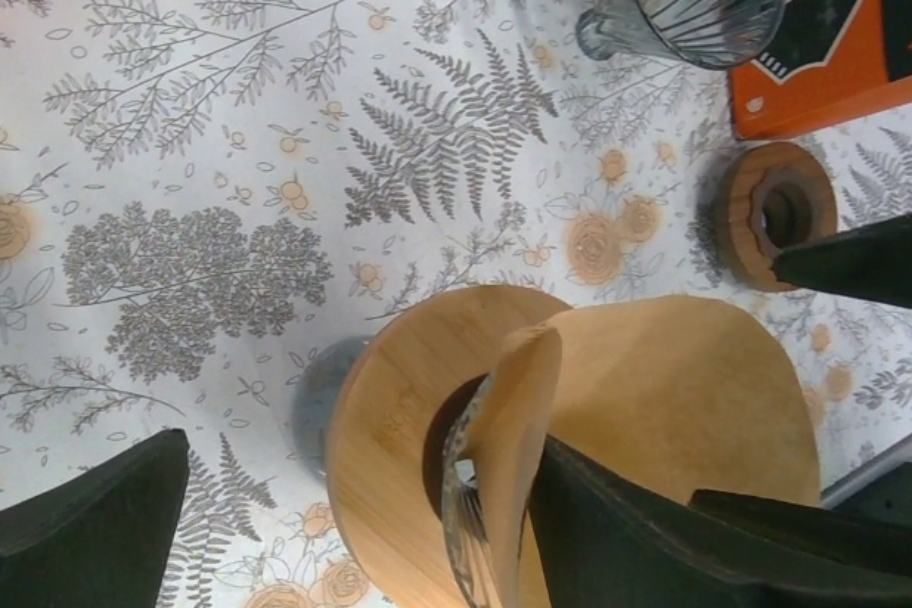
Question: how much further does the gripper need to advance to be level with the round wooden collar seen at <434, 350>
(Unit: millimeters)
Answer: Approximately 55 millimeters

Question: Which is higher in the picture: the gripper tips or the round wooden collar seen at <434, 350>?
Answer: The round wooden collar seen at <434, 350>

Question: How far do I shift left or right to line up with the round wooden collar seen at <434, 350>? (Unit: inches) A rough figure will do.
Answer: Right 1 inch

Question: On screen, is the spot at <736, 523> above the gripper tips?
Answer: No

